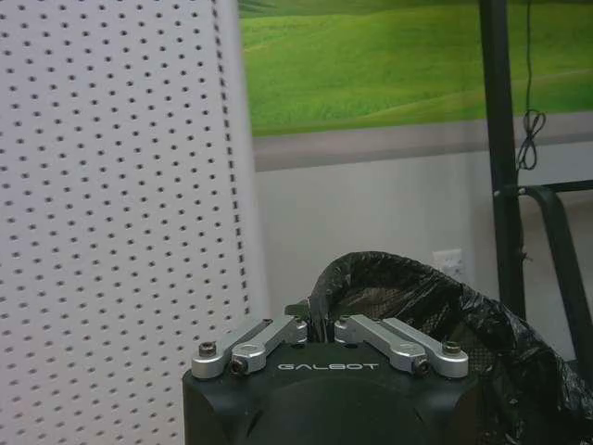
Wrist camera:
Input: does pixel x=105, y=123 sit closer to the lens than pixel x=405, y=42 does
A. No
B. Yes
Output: B. Yes
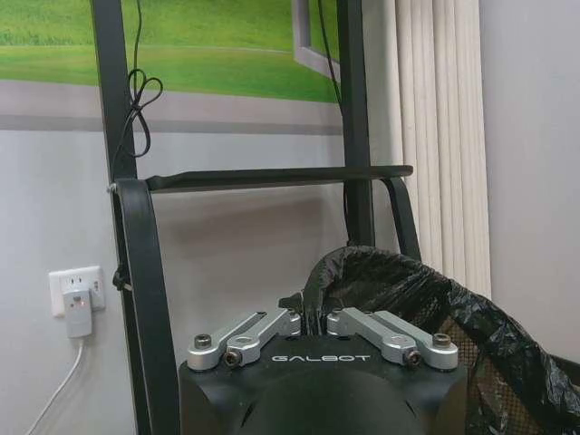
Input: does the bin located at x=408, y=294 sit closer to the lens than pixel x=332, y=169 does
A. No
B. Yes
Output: B. Yes
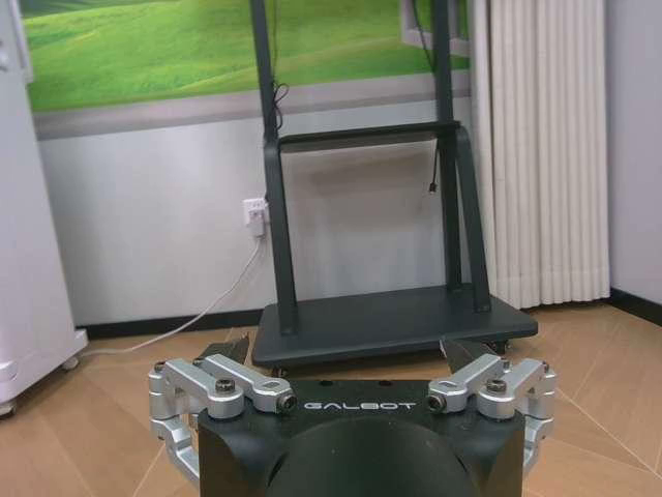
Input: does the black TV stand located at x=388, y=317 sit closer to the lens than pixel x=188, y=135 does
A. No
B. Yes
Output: B. Yes
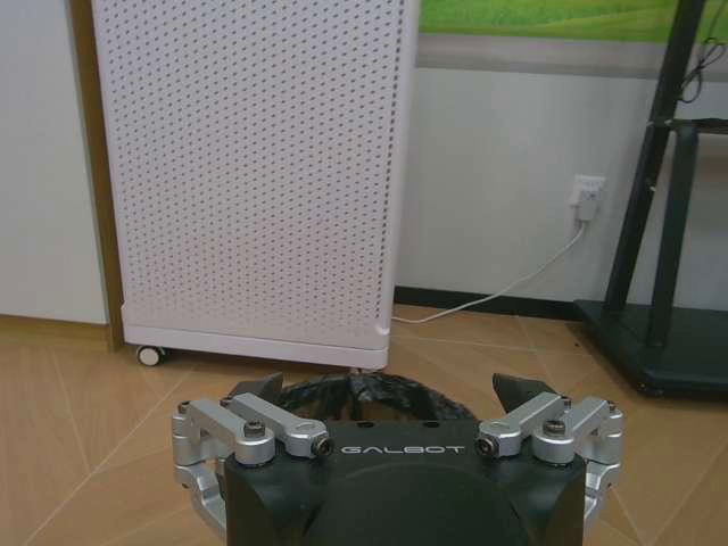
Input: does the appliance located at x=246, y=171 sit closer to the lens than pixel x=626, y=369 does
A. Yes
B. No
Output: A. Yes
